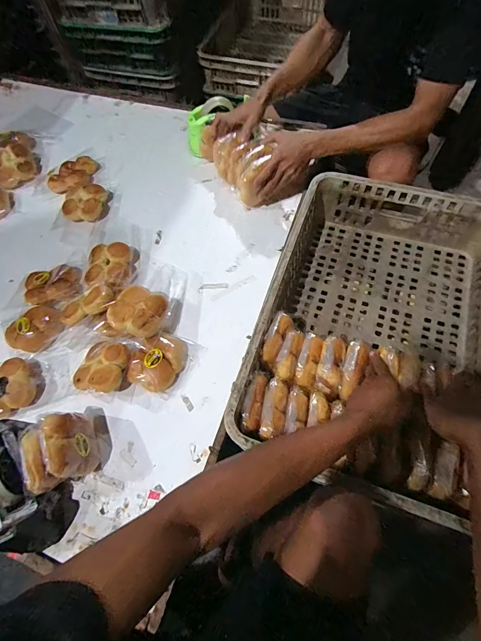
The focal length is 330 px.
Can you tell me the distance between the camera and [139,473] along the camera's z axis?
1.940 ft

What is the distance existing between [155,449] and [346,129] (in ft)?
2.470

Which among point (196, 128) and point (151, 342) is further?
point (196, 128)

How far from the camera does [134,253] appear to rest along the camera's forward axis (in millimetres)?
775

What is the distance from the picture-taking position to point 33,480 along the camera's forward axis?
50.7cm

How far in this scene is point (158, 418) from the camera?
63.0 centimetres

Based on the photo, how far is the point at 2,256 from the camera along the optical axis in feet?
2.881

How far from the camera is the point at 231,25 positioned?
1.228 meters

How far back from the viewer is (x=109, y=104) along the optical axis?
0.977 m

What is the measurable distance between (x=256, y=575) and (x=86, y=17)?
1445 mm

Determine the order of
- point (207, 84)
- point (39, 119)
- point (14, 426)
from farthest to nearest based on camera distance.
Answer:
point (207, 84) → point (39, 119) → point (14, 426)

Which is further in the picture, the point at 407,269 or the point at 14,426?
the point at 407,269

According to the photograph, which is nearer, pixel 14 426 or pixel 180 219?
pixel 14 426

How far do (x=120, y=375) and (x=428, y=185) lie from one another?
1.167 m

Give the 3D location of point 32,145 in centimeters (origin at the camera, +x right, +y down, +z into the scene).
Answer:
(-59.7, -50.4, 93.9)

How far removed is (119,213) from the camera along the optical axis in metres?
0.833

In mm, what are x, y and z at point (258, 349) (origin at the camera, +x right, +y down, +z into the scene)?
(32, 50, 571)

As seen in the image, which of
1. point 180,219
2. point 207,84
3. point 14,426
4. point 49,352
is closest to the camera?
point 14,426

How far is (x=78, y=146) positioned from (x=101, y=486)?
2.978 ft

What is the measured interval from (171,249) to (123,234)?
0.421 ft

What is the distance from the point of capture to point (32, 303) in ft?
2.339

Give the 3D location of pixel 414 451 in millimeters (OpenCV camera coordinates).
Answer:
(259, 194, 486)

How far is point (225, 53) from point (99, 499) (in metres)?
1.532
